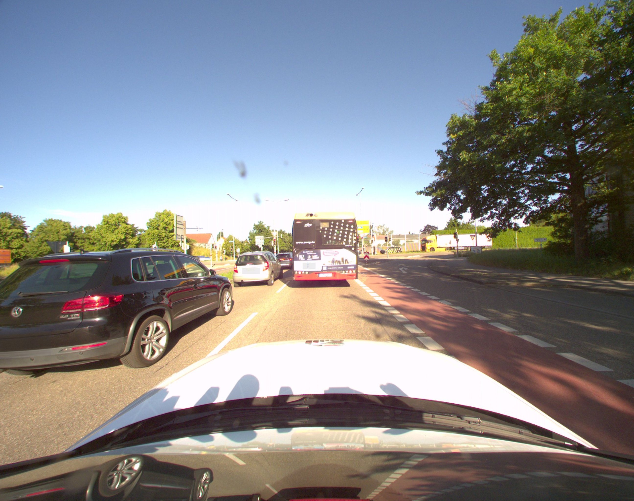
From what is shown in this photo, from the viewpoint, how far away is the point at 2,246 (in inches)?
2060

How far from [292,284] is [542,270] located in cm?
1242

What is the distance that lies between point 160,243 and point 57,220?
2637cm

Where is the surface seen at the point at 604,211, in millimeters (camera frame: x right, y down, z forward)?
(17891, -2352, 14996)

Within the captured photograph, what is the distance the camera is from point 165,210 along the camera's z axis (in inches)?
2277

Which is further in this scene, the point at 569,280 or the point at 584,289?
the point at 569,280

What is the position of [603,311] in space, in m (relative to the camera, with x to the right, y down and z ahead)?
(6.64, 1.45, 5.58)

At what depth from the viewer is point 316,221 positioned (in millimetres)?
9179

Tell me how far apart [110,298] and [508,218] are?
19.8 m

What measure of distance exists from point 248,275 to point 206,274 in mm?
5056

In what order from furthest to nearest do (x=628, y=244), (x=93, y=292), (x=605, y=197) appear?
(x=605, y=197) > (x=628, y=244) > (x=93, y=292)

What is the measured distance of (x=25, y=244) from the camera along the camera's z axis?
5594 centimetres

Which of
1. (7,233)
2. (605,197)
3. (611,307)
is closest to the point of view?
(611,307)

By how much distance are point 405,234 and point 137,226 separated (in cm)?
7569

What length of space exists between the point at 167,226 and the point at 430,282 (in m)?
61.8

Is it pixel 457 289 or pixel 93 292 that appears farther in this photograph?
pixel 457 289

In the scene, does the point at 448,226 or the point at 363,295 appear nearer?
the point at 363,295

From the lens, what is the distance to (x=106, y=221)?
54.8 meters

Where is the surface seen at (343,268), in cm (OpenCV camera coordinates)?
(86, 76, 917)

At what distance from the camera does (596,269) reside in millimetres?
10131

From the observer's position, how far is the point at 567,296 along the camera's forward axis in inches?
278

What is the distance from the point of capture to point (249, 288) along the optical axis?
10.3 metres

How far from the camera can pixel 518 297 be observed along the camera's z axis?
729 centimetres
